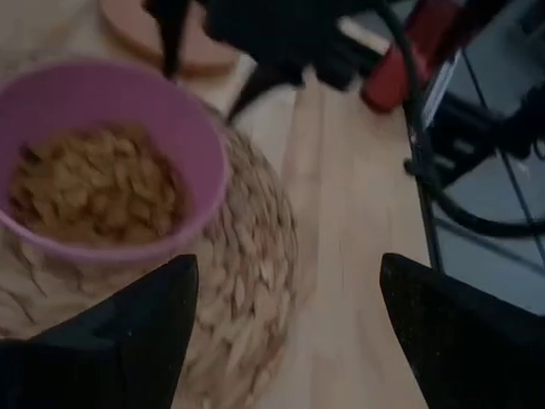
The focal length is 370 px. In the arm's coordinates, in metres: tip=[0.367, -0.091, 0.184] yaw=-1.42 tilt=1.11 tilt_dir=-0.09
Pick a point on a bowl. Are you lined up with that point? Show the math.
Bowl: pixel (94, 170)
Going straight down, the gripper lands at: (156, 404)
Error right in the image ≈ -0.078 m
Error up in the image ≈ 0.123 m
Image right, in the arm's axes = (cos(yaw), sin(yaw)) = (cos(-1.42), sin(-1.42)) = (0.150, -0.989)
Image up, in the arm's axes = (-sin(yaw), cos(yaw)) = (0.989, 0.150)
Move = error right × image right + error up × image up = -0.078 × (0.150, -0.989) + 0.123 × (0.989, 0.150) = (0.110, 0.096) m
Target = tip + move = (0.367, -0.091) + (0.110, 0.096) = (0.477, 0.005) m
Distance to move = √(0.110² + 0.096²) = 0.146 m
Lined up (within 0.02 m)? 0.146 ≥ 0.02, so no
